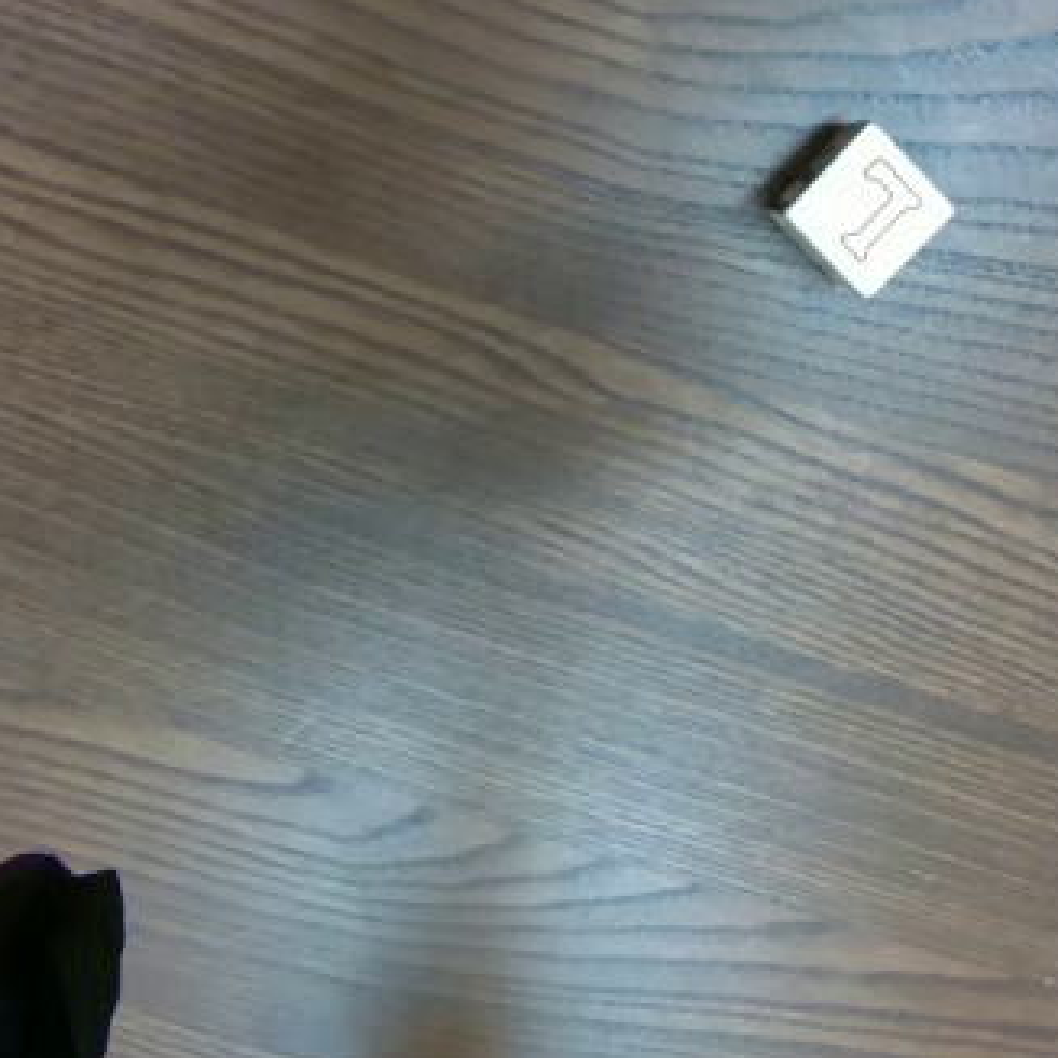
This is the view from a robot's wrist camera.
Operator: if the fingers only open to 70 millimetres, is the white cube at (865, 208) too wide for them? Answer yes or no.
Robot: No.
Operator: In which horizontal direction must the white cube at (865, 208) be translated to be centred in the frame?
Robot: left
